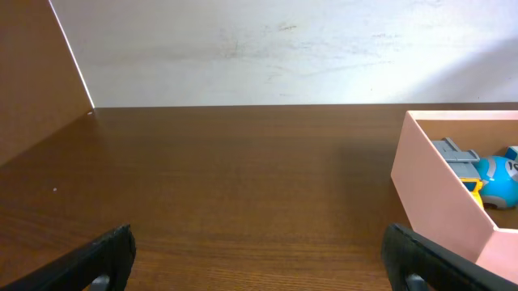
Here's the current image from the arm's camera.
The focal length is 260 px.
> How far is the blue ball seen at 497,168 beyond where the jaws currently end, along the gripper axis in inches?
Approx. 7.0 inches
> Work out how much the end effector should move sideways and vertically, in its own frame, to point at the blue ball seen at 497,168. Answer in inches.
Right: 10.4 inches and down: 3.0 inches
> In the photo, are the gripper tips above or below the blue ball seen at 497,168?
Below
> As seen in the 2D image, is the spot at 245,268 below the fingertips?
Yes
